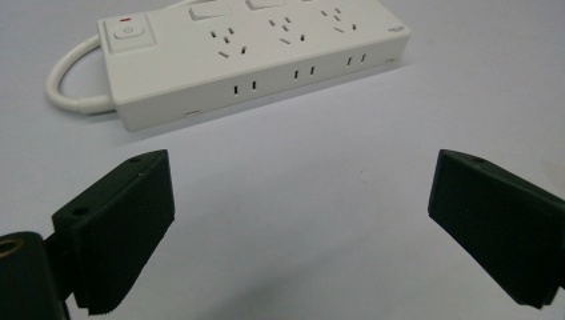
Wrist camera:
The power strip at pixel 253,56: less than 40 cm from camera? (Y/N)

Y

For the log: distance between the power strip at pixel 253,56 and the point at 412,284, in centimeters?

15.9 cm

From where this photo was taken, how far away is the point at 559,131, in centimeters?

20.3 cm

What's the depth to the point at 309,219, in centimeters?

15.4 cm

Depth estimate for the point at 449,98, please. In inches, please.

8.4 in

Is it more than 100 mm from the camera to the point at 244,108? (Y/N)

Y

